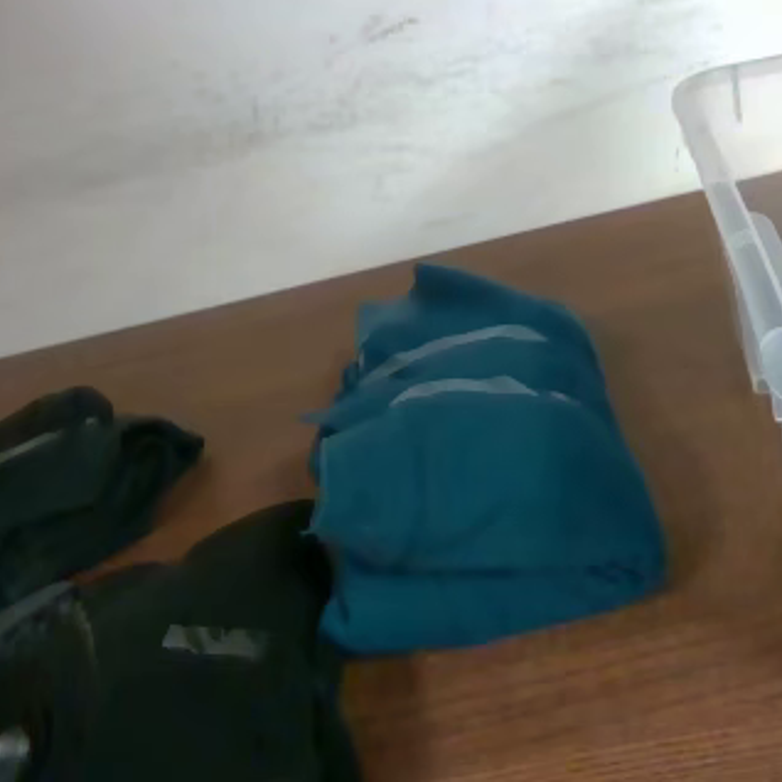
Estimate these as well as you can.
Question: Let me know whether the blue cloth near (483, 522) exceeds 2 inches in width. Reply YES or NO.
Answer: YES.

